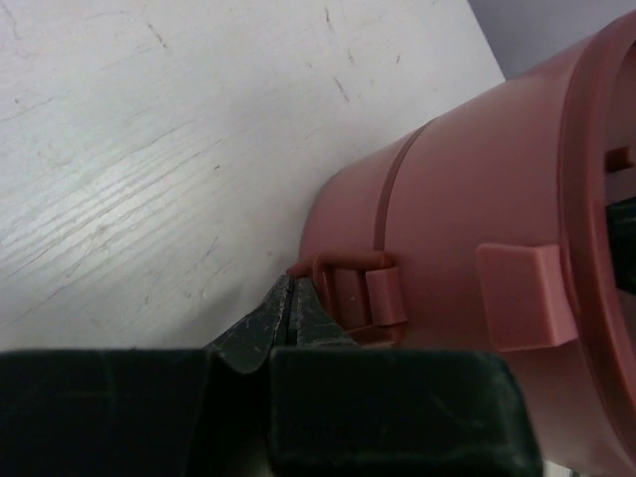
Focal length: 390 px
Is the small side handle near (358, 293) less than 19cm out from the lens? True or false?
True

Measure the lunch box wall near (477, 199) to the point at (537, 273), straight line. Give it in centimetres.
3.0cm

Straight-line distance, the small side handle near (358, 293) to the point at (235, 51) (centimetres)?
13.5cm

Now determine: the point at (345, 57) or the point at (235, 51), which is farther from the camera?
The point at (345, 57)

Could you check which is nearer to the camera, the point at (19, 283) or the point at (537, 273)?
The point at (537, 273)

